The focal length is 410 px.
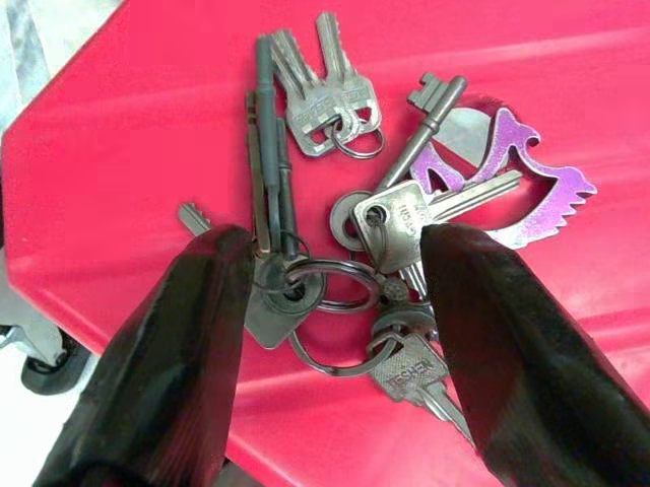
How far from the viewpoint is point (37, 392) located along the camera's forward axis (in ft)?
1.799

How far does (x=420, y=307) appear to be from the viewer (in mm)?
108

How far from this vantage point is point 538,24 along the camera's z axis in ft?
0.426

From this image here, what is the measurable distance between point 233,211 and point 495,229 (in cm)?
7.8

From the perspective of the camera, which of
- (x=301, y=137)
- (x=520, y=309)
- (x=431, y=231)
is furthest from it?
(x=301, y=137)

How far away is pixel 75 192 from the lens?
0.418 ft

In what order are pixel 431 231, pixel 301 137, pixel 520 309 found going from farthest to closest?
pixel 301 137, pixel 431 231, pixel 520 309

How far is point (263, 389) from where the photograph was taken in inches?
4.63

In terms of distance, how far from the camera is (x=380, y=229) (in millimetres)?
112

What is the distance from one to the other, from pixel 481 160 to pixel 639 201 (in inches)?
1.98

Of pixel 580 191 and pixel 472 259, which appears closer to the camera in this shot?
pixel 472 259

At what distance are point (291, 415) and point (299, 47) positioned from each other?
0.365ft

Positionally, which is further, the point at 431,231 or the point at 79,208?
the point at 79,208

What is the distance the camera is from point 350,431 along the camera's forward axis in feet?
0.379

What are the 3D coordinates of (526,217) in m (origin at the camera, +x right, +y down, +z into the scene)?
(0.058, -0.006, 0.117)

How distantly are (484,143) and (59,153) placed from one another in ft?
0.431

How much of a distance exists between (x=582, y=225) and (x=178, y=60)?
136mm

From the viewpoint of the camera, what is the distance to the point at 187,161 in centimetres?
12.9

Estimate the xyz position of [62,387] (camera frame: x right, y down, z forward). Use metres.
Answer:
(-0.353, 0.199, 0.550)

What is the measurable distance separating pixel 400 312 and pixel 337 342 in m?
0.022

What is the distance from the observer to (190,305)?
0.063 m

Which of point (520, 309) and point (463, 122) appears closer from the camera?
point (520, 309)

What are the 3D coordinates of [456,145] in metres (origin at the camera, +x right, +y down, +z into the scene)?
(0.039, -0.028, 0.119)
